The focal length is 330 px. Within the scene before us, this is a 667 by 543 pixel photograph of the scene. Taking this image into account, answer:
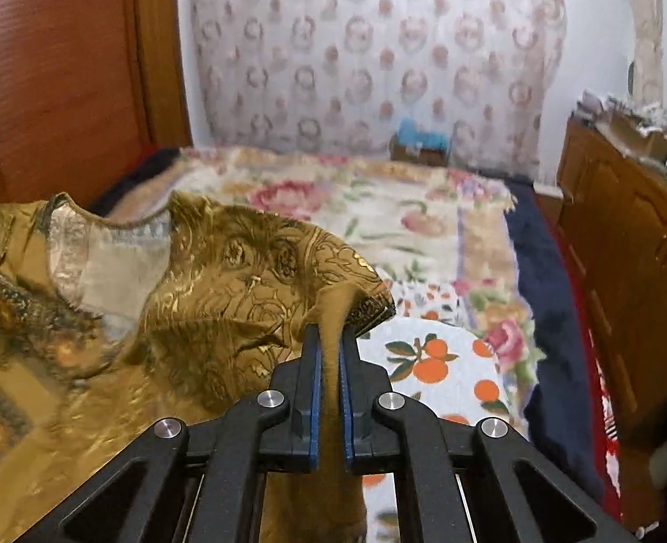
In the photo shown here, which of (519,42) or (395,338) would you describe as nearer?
(395,338)

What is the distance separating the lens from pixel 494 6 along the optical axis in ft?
3.892

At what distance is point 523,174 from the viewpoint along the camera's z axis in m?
1.690

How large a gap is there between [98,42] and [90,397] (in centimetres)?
122.8

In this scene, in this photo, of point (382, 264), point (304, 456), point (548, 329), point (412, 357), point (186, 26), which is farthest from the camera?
point (186, 26)

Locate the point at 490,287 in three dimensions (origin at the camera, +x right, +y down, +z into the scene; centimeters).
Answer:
(36.3, 4.1, 71.0)

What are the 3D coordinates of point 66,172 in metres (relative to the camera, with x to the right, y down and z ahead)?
(-0.890, -0.312, 0.808)

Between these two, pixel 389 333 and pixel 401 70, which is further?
pixel 401 70

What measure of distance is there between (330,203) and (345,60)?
1.129 meters

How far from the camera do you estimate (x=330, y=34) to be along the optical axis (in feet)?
5.032

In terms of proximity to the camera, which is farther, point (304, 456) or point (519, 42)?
point (519, 42)

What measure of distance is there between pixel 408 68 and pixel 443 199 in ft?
3.351

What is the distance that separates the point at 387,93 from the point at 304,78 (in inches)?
19.67

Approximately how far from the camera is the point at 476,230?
0.908 meters

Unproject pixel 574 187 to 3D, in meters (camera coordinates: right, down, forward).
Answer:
(1.342, -0.432, 1.446)

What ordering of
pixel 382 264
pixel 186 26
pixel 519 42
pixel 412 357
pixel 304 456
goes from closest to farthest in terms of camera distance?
pixel 304 456
pixel 412 357
pixel 382 264
pixel 519 42
pixel 186 26

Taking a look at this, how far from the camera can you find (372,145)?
6.193 ft

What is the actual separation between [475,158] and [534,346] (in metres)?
1.480

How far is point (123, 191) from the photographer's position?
1.001 meters

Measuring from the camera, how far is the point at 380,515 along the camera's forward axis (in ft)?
0.523

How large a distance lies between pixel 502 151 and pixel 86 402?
6.654 feet

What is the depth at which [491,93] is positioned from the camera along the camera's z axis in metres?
1.495

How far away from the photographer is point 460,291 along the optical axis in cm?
70.5
